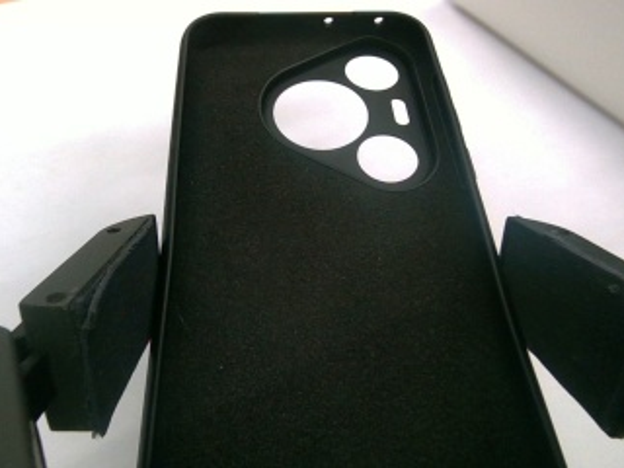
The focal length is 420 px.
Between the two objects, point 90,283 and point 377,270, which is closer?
point 90,283

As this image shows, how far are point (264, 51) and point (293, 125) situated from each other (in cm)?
11.5

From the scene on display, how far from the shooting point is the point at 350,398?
0.257 ft

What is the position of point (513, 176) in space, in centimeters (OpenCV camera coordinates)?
(11.6, -3.3, 25.1)

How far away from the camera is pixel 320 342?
8.3 centimetres

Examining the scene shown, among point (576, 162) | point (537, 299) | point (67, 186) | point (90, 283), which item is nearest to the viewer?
point (90, 283)

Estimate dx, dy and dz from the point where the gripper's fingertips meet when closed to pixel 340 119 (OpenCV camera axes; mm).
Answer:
(14, -70, 141)

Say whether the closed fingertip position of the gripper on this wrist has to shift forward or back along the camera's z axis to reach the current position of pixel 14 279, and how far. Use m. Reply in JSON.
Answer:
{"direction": "forward", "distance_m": 0.050}

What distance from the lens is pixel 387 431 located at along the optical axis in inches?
3.00

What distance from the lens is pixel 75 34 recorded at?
25.6 cm

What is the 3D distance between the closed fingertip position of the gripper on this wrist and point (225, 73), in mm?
57

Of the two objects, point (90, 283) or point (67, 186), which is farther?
point (67, 186)

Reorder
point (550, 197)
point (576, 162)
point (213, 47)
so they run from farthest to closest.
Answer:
point (576, 162), point (550, 197), point (213, 47)

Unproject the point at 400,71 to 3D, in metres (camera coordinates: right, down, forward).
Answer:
(0.027, -0.049, 0.130)

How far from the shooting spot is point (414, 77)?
0.124 metres

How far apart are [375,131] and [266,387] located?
0.072m

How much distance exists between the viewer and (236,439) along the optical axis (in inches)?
2.90

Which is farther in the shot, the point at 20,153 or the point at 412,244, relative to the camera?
the point at 20,153

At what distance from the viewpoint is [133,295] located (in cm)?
7.5

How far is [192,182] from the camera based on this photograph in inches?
3.93

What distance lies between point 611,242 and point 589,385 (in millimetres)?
196

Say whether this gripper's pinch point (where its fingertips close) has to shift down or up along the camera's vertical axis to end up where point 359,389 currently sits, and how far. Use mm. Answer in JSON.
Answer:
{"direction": "down", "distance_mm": 27}

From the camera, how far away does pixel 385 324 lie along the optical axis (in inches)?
3.38

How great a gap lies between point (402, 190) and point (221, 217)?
4.3 centimetres

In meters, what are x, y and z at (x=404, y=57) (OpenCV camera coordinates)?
(0.028, -0.054, 0.131)

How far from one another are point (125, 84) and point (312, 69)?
6.21 inches

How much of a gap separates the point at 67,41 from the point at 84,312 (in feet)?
0.848
